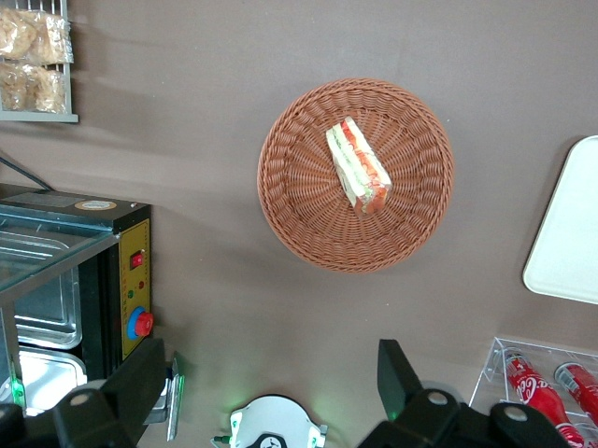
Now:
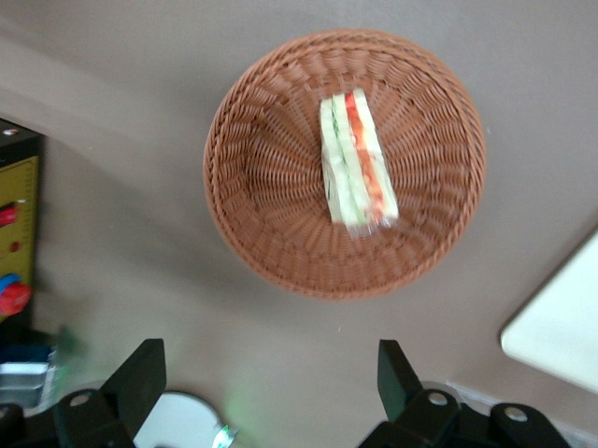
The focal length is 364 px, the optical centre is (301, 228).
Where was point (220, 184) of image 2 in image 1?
[272, 202]
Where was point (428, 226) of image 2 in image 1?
[426, 197]
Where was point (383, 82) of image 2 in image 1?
[363, 108]
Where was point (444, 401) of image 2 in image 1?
on the gripper
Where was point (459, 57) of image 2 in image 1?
[409, 79]
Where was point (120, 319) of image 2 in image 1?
[216, 336]
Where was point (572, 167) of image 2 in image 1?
[520, 128]
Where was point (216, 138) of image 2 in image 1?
[263, 171]
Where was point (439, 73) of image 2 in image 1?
[394, 90]
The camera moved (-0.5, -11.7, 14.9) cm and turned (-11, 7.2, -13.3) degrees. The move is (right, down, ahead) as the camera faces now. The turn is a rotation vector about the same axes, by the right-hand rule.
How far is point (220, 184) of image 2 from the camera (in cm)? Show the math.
Same point in image 1: (272, 202)
Lens distortion: small
Without the rotation = (272, 202) rotated by (11, -7.2, 13.3) degrees = (239, 117)
Disparity in y = 117 - 184 = -67 px
Pixels from centre = 117 - 228 = -111 px
Depth = (focal length × move down - pixels from centre × move ahead) / disparity = (364 × (-11.7) - (-111) × 14.9) / (-67) = (-4258.8 - (-1653.9)) / (-67) = -2604.9 / (-67) = 38.9 cm
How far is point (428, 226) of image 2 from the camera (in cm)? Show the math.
Same point in image 1: (426, 197)
Lens distortion: small
Without the rotation = (426, 197) rotated by (11, -7.2, 13.3) degrees = (391, 152)
Disparity in y = 152 - 226 = -74 px
Pixels from centre = 152 - 228 = -76 px
Depth = (focal length × move down - pixels from centre × move ahead) / disparity = (364 × (-11.7) - (-76) × 14.9) / (-74) = (-4258.8 - (-1132.4)) / (-74) = -3126.4 / (-74) = 42.2 cm
